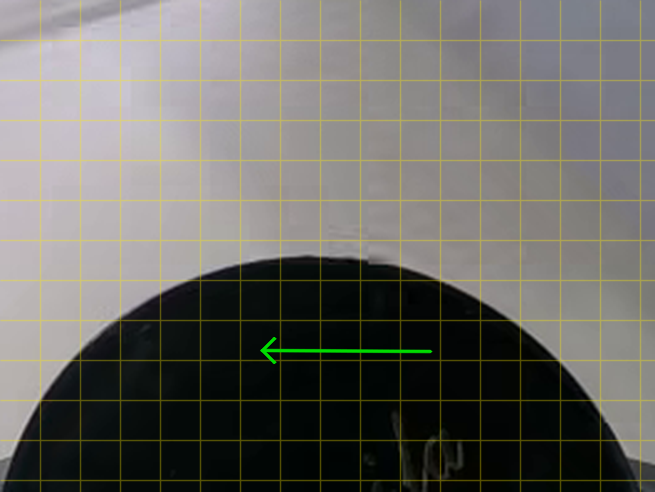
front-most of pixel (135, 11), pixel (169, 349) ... Pixel (169, 349).
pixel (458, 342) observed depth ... 3.0 inches.
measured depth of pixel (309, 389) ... 3.0 inches.
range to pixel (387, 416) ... 3.0 inches.
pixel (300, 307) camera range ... 3.0 inches.
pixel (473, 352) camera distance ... 3.0 inches.
